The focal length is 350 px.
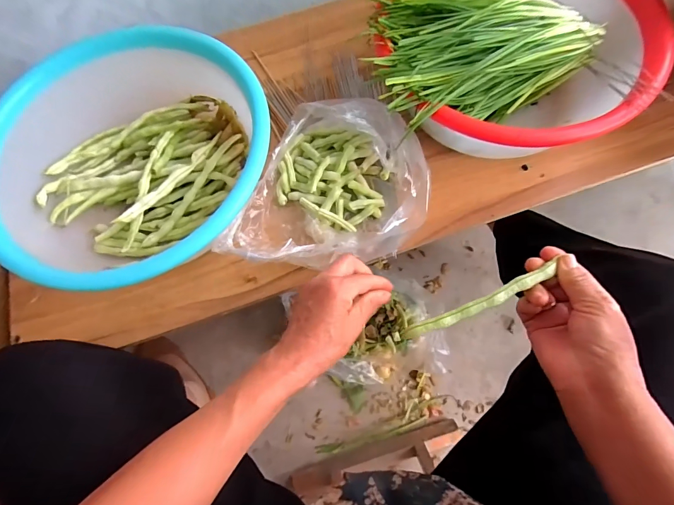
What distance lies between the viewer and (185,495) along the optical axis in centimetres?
24.6

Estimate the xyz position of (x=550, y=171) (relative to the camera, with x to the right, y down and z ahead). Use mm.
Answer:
(312, -119, 518)

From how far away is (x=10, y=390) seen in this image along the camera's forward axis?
302 mm

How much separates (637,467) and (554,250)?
17.5cm

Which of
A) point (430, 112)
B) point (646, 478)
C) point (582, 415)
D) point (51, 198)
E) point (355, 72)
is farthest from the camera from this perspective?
point (355, 72)

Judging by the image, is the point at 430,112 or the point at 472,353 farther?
the point at 472,353

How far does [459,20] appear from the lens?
17.86 inches

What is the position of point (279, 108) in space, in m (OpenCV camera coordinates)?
(-0.094, -0.233, 0.574)

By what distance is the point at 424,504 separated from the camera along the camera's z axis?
1.068 ft

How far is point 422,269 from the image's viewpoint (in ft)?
2.564

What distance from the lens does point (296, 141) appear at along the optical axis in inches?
20.85

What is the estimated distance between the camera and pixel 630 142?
1.682 feet

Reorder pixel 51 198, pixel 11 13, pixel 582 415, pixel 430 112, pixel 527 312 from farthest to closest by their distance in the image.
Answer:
pixel 11 13 > pixel 51 198 > pixel 430 112 > pixel 527 312 > pixel 582 415

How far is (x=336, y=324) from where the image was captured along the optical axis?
1.053ft

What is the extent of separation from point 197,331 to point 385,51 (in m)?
0.619

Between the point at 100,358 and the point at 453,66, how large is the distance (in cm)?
51.0

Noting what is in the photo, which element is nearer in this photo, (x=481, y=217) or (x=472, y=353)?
(x=481, y=217)

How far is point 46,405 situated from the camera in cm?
32.1

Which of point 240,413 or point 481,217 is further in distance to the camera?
point 481,217

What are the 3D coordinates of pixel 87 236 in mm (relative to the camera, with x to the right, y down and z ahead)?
(-364, -23, 517)

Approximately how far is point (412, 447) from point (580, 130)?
0.564 m

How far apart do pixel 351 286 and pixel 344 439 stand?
0.481m

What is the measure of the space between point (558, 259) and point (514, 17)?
33.2cm
